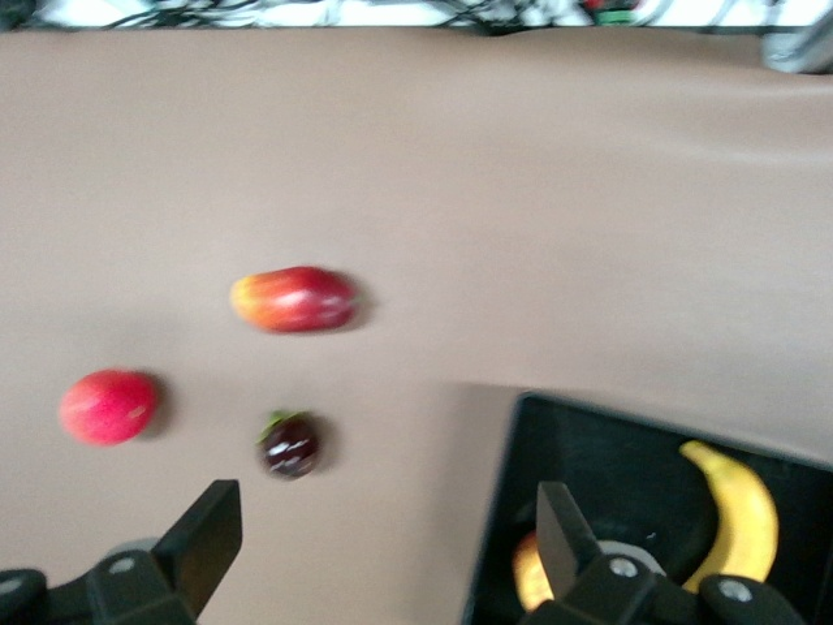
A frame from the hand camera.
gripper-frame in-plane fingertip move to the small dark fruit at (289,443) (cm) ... 11.3 left, 8.2 down
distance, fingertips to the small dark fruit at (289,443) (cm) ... 33.3
